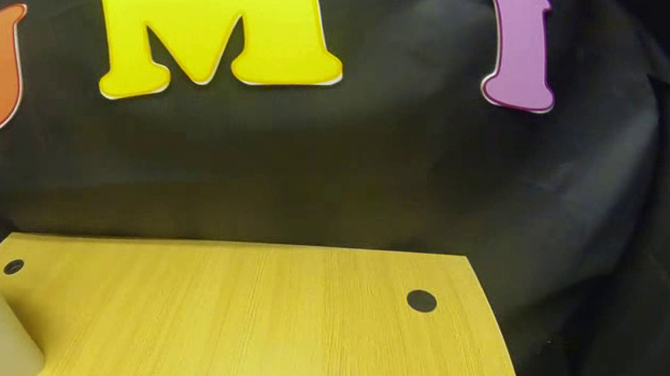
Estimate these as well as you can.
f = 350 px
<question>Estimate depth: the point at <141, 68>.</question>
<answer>45.4 cm</answer>
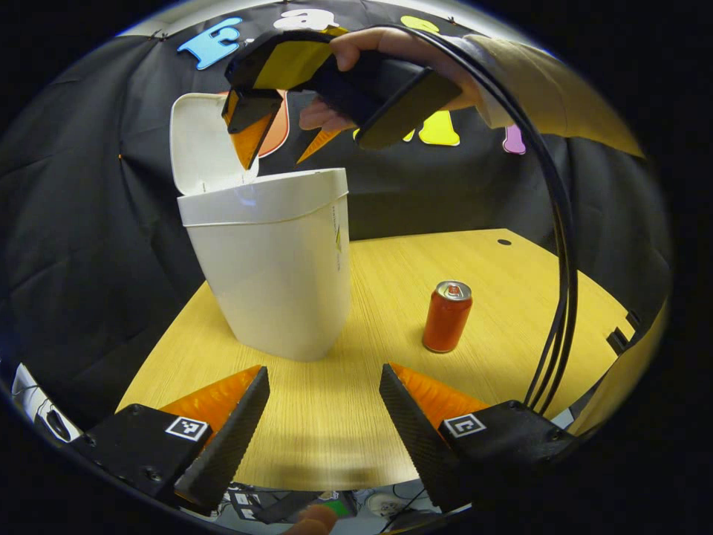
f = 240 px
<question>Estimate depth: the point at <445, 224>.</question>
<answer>74.8 cm</answer>
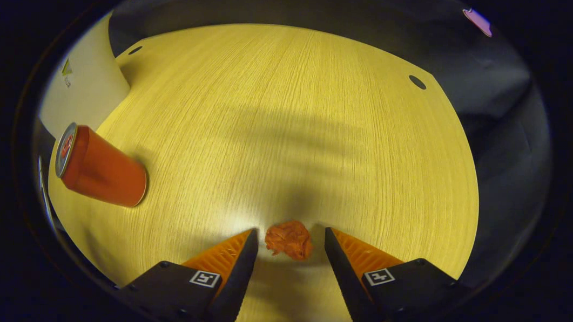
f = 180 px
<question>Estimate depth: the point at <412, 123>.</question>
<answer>22.6 cm</answer>
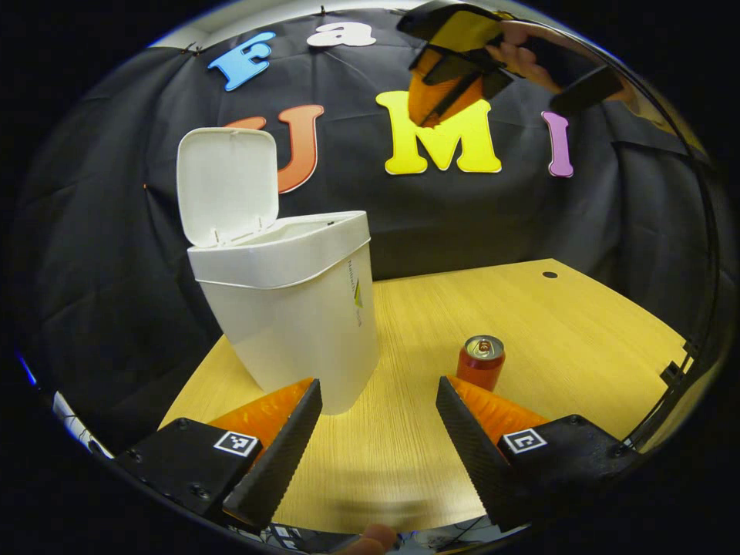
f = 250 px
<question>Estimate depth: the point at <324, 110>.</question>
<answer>49.5 cm</answer>
